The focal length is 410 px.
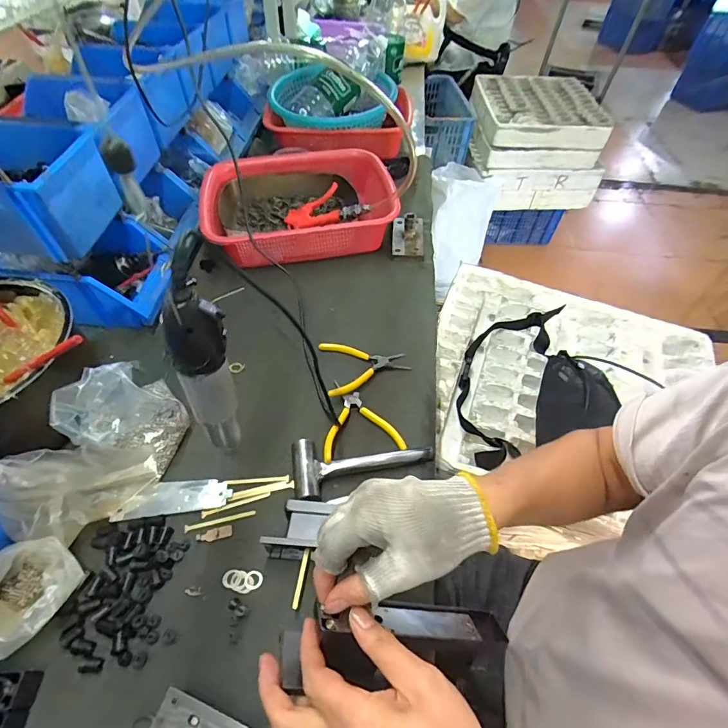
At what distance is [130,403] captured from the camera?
519 mm

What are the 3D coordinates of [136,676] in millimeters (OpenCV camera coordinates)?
(-222, 305, 399)

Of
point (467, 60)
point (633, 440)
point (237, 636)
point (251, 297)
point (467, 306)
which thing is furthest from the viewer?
point (467, 60)

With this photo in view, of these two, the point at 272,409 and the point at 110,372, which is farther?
the point at 272,409

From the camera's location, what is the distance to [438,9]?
139.6 cm

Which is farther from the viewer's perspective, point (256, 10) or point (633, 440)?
point (256, 10)

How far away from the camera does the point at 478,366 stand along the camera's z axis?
2.739 feet

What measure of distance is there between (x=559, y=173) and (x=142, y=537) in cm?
200.3

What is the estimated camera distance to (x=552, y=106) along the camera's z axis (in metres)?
1.82

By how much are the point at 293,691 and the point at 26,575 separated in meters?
0.36

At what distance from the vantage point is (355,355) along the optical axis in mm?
642

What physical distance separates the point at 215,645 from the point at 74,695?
13.4 cm

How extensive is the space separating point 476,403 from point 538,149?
1.44 metres

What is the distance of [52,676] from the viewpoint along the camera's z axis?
0.40 m

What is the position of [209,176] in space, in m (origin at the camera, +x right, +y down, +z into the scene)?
(-0.306, -0.371, 0.809)

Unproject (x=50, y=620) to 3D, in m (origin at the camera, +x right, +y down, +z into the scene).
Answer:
(-0.314, 0.258, 0.410)

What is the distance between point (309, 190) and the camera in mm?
895

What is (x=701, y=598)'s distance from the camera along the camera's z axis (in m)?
0.26

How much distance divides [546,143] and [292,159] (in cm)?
130.4

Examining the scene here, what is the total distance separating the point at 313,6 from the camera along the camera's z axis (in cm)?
165.6

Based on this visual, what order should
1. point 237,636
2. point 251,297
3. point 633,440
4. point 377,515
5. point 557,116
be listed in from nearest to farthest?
point 377,515, point 633,440, point 237,636, point 251,297, point 557,116

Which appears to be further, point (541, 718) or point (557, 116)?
point (557, 116)

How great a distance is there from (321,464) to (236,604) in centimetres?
17.2
